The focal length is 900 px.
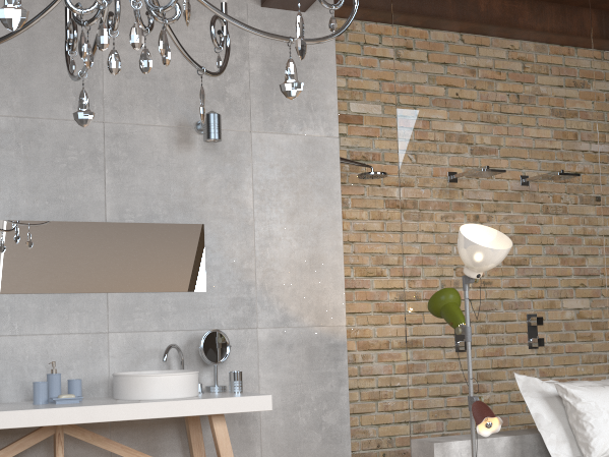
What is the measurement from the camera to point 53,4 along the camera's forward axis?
2.60m

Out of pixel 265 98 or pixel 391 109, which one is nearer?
pixel 265 98

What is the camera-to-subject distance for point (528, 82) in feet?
17.6

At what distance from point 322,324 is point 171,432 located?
1101mm

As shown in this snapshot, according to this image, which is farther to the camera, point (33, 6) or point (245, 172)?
point (245, 172)

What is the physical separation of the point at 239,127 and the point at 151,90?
0.55 m

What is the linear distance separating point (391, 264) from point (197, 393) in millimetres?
2003

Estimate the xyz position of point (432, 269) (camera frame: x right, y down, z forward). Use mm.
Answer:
(688, 221, 4916)

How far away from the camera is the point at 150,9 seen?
2504 millimetres

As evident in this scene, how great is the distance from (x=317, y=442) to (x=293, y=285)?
3.01 feet

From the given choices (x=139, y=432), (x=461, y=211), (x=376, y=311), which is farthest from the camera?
(x=376, y=311)

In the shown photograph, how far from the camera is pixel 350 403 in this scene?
578 centimetres

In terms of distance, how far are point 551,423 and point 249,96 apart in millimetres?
2440

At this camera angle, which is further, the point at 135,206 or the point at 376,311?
the point at 376,311

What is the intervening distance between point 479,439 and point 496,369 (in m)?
0.49

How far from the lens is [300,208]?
17.4 feet

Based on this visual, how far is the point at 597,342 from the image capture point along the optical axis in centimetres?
538

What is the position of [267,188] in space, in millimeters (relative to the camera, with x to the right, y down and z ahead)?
(-213, -228, 5229)

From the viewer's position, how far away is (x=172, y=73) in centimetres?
505

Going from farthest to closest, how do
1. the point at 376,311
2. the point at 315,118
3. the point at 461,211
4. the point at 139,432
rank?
the point at 376,311
the point at 315,118
the point at 461,211
the point at 139,432

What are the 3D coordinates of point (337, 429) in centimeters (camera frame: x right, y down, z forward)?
(19, 117, 525)

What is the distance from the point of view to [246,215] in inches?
203

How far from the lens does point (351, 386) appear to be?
5799mm
